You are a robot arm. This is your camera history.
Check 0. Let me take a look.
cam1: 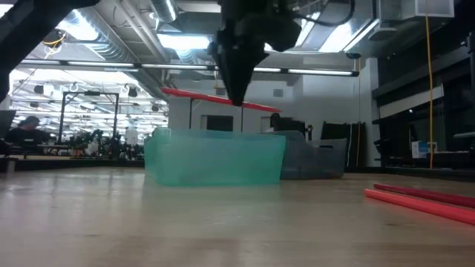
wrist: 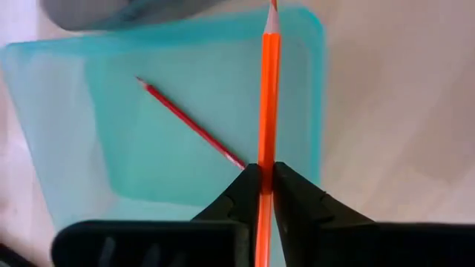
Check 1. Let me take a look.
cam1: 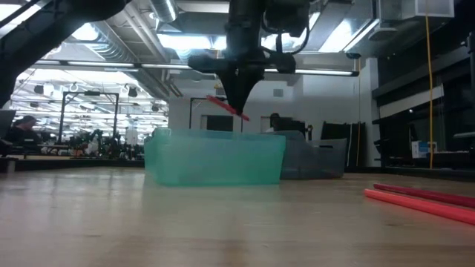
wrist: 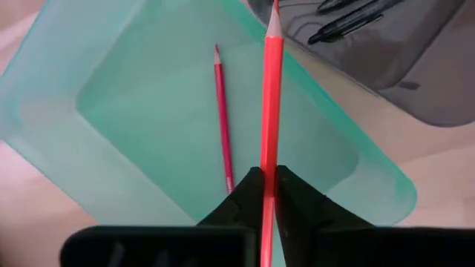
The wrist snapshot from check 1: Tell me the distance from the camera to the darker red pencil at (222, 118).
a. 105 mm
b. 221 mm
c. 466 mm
b
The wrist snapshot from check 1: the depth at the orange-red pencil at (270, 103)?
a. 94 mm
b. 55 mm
a
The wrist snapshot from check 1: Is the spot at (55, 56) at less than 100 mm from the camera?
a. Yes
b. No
b
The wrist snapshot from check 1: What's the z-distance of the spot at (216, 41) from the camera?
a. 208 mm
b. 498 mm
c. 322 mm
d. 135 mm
a
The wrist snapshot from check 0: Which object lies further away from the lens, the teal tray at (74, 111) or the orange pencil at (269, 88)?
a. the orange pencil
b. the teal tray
b
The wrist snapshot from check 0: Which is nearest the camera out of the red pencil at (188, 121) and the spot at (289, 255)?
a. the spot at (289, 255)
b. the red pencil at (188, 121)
a
